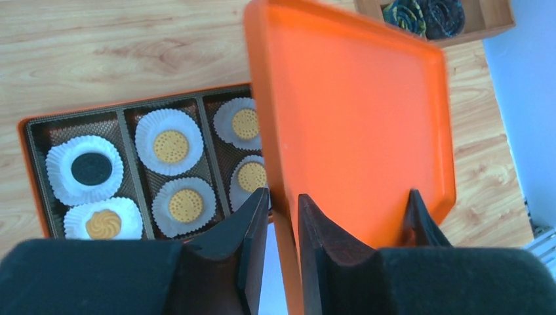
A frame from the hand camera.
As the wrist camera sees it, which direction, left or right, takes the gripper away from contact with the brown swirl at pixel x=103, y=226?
right
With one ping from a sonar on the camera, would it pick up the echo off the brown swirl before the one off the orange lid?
no
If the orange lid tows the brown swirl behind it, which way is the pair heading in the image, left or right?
right
